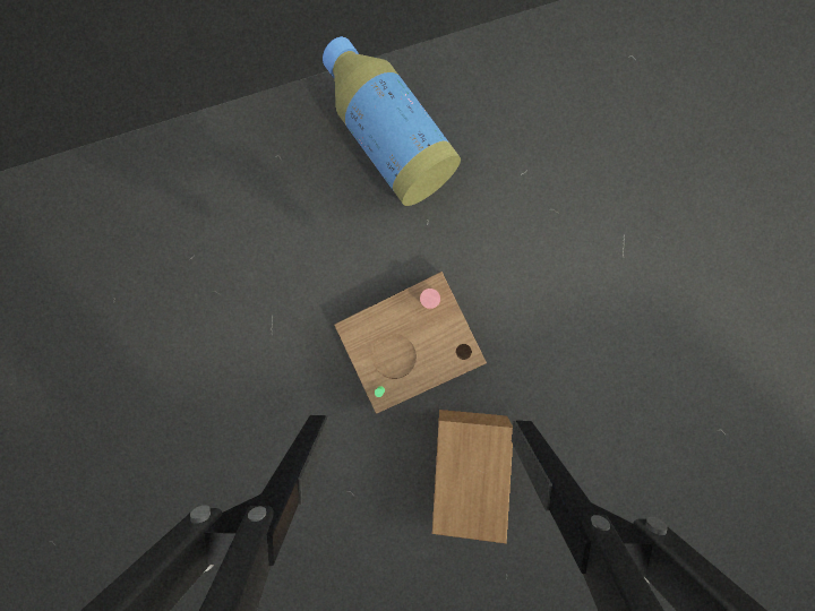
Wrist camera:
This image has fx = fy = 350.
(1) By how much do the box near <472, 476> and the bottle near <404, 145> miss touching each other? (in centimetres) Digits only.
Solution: 19.1
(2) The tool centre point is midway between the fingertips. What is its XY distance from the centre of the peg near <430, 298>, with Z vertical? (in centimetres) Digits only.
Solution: 5.8
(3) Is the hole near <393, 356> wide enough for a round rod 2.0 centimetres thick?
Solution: Yes.
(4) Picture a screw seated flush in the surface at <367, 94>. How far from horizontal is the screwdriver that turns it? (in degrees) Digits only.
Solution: 81
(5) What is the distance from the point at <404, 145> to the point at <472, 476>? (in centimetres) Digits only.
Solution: 27.9
